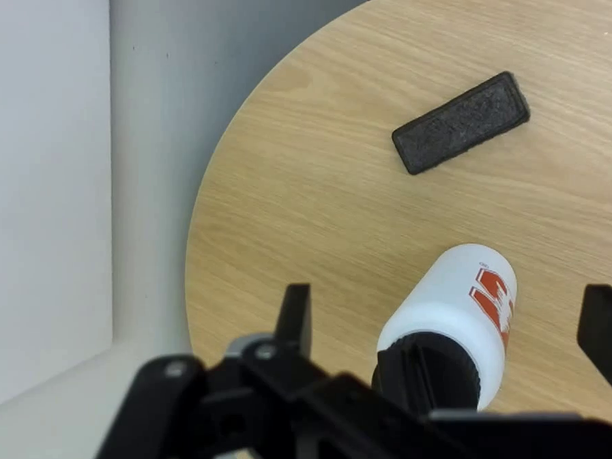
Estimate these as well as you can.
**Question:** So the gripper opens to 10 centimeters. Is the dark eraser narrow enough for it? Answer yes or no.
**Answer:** yes

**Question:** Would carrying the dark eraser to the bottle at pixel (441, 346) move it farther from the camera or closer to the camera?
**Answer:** closer

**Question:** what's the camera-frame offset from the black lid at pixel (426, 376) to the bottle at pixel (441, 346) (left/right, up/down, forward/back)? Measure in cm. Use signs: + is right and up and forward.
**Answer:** [1.2, 1.5, 1.1]

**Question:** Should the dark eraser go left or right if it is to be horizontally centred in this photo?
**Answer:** left

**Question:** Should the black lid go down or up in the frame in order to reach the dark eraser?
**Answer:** up

